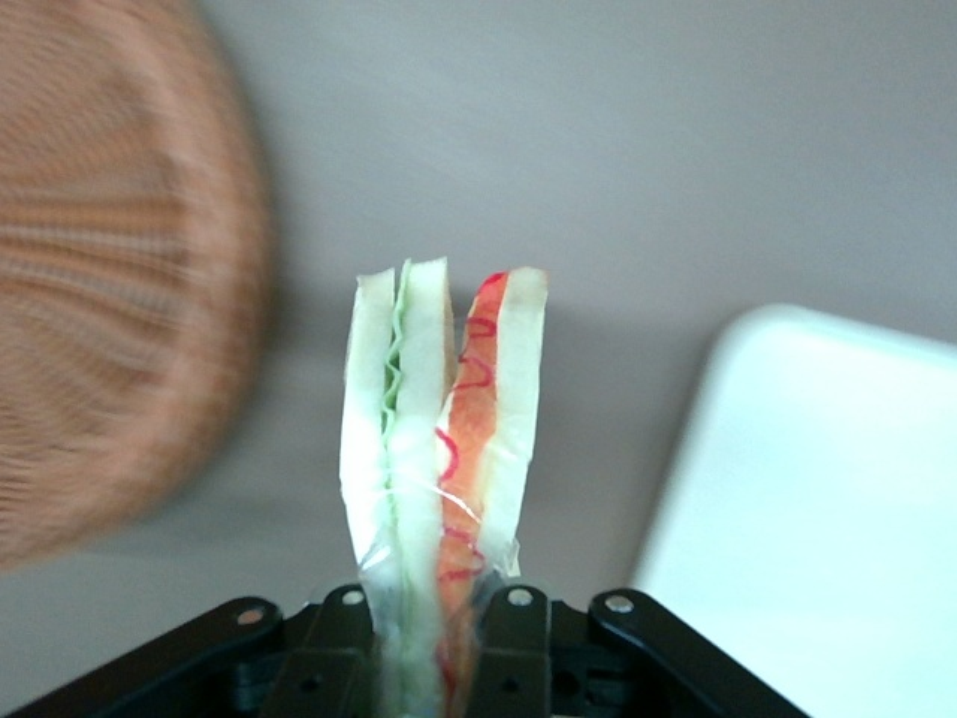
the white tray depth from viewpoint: 31.3 cm
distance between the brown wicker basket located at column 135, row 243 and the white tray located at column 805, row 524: 36.2 cm
